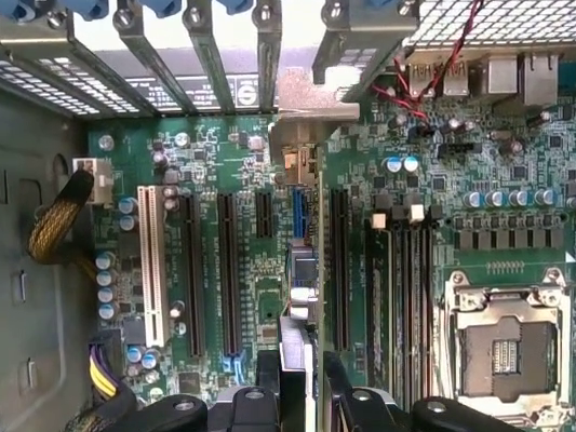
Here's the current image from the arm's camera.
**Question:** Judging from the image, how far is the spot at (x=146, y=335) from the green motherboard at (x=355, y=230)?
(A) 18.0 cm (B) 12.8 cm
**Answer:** B

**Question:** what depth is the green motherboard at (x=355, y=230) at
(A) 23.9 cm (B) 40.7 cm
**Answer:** A

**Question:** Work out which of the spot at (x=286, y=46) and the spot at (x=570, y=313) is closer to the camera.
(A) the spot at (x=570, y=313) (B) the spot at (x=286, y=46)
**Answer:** B

